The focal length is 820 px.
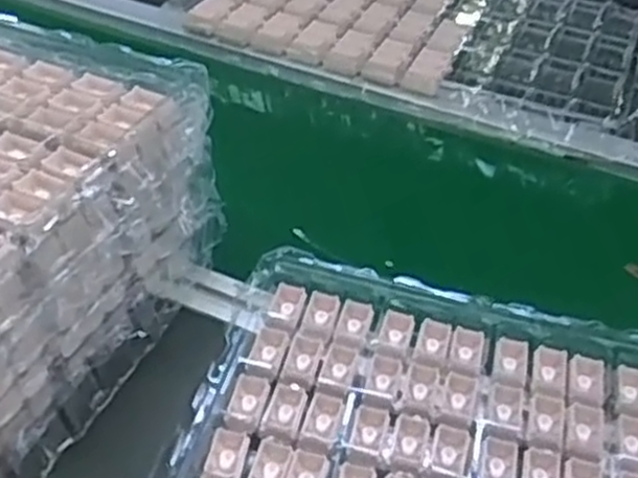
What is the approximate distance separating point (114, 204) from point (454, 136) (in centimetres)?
43.1

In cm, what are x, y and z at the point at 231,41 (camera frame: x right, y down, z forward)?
(-9.4, -21.2, 88.0)

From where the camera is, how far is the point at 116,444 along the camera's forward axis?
51.9 cm

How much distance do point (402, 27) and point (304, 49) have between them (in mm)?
128

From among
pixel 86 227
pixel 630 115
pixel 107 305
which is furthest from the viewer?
pixel 630 115

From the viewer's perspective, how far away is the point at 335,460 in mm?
496

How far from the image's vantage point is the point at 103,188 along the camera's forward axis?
482mm

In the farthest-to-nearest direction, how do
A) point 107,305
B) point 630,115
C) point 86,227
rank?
point 630,115, point 107,305, point 86,227

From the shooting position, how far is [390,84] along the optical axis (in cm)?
84.7

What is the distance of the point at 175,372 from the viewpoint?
564mm

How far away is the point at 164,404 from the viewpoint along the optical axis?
546 millimetres

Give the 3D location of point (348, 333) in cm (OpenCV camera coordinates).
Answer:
(2.0, 6.5, 56.7)

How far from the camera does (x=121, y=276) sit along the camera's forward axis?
0.54 m

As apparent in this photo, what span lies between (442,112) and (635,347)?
13.14 inches

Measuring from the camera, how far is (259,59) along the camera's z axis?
866 mm

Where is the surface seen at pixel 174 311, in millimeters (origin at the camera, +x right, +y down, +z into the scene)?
(-103, 51, 581)

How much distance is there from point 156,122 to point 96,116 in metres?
0.04

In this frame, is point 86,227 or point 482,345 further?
point 482,345

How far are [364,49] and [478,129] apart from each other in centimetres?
14.8

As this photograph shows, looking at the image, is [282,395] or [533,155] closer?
[282,395]

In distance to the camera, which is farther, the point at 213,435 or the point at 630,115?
the point at 630,115

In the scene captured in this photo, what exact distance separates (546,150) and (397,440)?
1.263 ft

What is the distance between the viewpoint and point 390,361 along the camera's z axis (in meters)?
0.55
